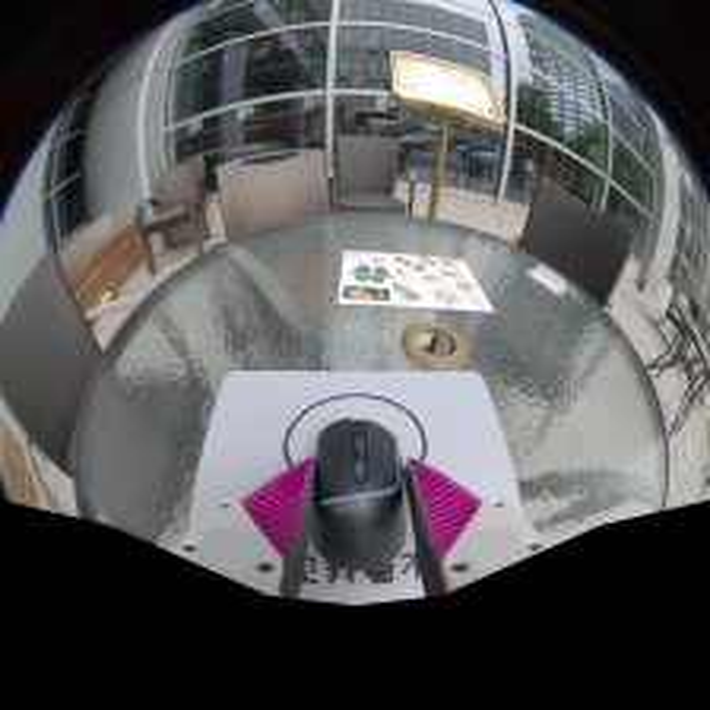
What's the range from the camera to the surface at (543, 229) in centimeters? Format: JSON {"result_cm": 88.2}
How far is it from the surface at (315, 179) over to the surface at (470, 305) in centimeters? Format: JSON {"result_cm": 107.0}
How far into the scene is the surface at (505, 220), counting from the camera in centimeters? Format: JSON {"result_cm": 258.9}
Depth to the surface at (470, 305), please. Use centimeters. Format: JSON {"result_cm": 36.1}
How far is the surface at (458, 334) from where the picture was taken in centimeters? Format: JSON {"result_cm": 31.4}
